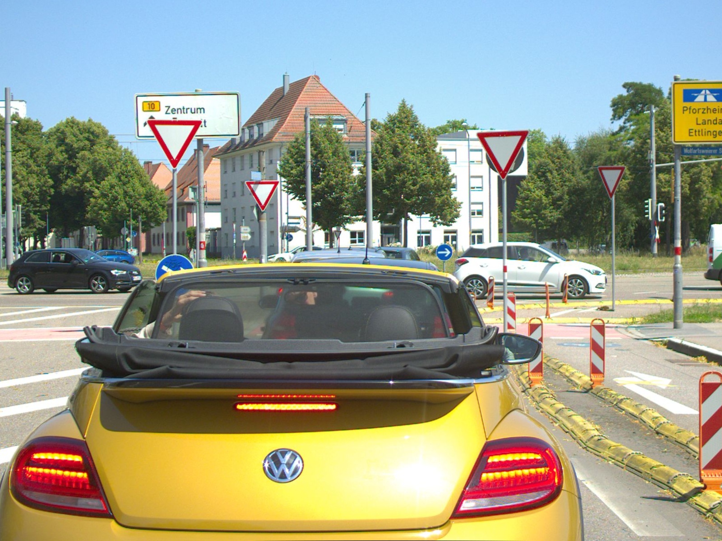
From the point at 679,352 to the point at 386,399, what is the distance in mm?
18840

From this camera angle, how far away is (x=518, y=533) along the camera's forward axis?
167 inches

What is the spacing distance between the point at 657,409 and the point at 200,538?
1080cm

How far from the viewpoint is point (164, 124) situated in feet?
89.5

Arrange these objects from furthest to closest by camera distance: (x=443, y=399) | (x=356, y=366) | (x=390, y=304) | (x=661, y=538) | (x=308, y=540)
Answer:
(x=661, y=538) → (x=390, y=304) → (x=356, y=366) → (x=443, y=399) → (x=308, y=540)

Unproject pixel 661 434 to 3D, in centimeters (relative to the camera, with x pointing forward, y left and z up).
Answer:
(1274, -248, -135)

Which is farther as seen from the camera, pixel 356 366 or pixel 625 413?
pixel 625 413

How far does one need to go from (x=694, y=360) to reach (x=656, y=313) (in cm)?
1185

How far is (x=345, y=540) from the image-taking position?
163 inches

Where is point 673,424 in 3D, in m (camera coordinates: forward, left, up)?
(12.74, -2.58, -1.27)

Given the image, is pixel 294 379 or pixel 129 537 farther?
pixel 294 379

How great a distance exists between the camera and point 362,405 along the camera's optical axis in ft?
14.4

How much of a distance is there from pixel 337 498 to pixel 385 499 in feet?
0.43

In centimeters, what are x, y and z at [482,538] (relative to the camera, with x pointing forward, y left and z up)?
(424, -33, -73)

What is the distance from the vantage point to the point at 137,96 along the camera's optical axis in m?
27.1

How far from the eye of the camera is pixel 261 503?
4.19 m

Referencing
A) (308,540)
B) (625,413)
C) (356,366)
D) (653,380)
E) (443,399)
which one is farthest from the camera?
(653,380)

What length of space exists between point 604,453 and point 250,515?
24.6ft

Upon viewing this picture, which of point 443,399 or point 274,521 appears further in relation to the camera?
point 443,399

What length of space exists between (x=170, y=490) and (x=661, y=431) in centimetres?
905

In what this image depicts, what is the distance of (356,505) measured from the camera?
417cm

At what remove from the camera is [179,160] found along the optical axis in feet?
74.5

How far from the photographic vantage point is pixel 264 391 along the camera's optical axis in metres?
4.53
